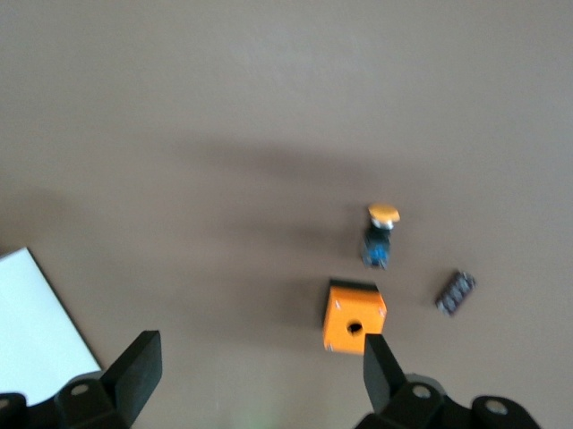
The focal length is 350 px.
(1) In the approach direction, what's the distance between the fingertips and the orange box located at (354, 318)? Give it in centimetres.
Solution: 28.4 cm
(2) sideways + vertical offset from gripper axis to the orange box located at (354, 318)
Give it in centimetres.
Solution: Right 10.2 cm and down 11.1 cm
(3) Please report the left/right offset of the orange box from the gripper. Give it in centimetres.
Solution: Right 10.2 cm
